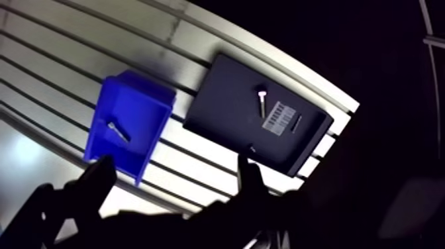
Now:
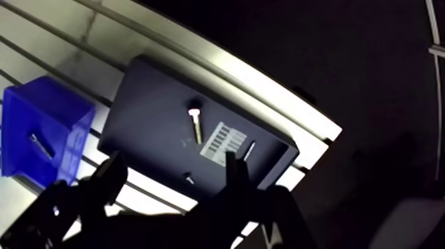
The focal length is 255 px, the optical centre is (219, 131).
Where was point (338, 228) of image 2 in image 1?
[351, 215]
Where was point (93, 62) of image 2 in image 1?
[177, 58]
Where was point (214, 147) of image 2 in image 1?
[273, 120]
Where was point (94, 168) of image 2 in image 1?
[169, 147]
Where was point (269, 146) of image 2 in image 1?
[311, 118]
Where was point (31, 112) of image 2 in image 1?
[112, 101]
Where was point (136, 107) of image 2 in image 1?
[214, 92]
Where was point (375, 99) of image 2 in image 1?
[378, 90]
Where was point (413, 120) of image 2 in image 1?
[414, 107]
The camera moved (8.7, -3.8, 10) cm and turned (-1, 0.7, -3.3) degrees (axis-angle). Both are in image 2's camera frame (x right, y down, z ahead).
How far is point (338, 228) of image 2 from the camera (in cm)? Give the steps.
In image 1: (351, 215)
Lens distortion: too large to triangulate
Depth: about 162.7 cm
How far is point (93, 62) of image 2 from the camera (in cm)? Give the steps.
In image 1: (177, 58)
Lens distortion: too large to triangulate
Depth: about 26.8 cm
